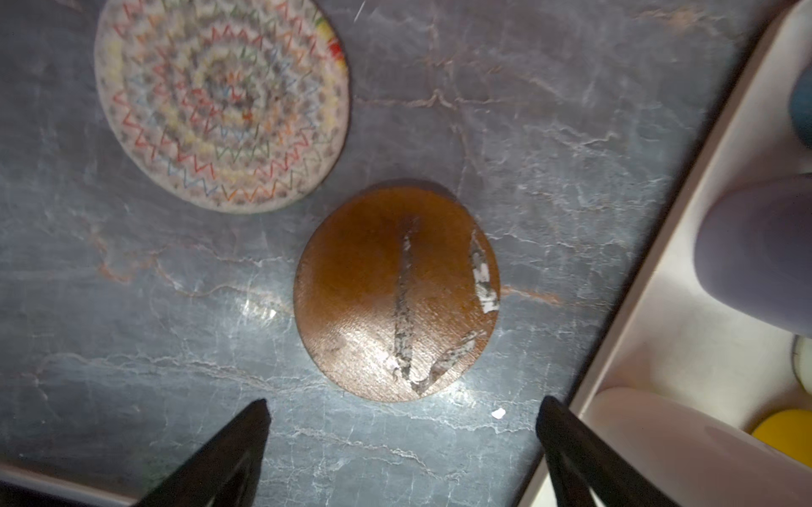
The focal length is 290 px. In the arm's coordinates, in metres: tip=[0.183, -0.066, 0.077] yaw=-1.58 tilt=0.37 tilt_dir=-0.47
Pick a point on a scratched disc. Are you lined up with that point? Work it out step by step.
Scratched disc: at (373, 281)
Spot straight below the gripper: (384, 335)
Error right in the picture ≈ -0.005 m
Error up in the picture ≈ 0.028 m
Picture right, in the arm's axes = (cos(yaw), sin(yaw)) = (cos(-1.58), sin(-1.58)) = (-0.009, -1.000)
Picture up, in the arm's axes = (-sin(yaw), cos(yaw)) = (1.000, -0.009)
Move = error right · picture right + error up · picture up = -0.005 · (-0.009, -1.000) + 0.028 · (1.000, -0.009) = (0.028, 0.005) m
Goal = tip + move = (0.183, -0.066) + (0.028, 0.005) = (0.211, -0.061) m
Length of the move = √(0.028² + 0.005²) = 0.028 m
Lined up (within 0.02 m)? 0.028 ≥ 0.02, so no
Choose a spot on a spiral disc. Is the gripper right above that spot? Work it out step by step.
Spiral disc: at (220, 100)
Spot straight below the gripper: (384, 335)
Error right in the picture ≈ -0.073 m
Error up in the picture ≈ 0.109 m
Picture right, in the arm's axes = (cos(yaw), sin(yaw)) = (cos(-1.58), sin(-1.58)) = (-0.009, -1.000)
Picture up, in the arm's axes = (-sin(yaw), cos(yaw)) = (1.000, -0.009)
Move = error right · picture right + error up · picture up = -0.073 · (-0.009, -1.000) + 0.109 · (1.000, -0.009) = (0.110, 0.072) m
Goal = tip + move = (0.183, -0.066) + (0.110, 0.072) = (0.293, 0.006) m
Length of the move = √(0.110² + 0.072²) = 0.131 m
Lined up (within 0.02 m)? 0.131 ≥ 0.02, so no
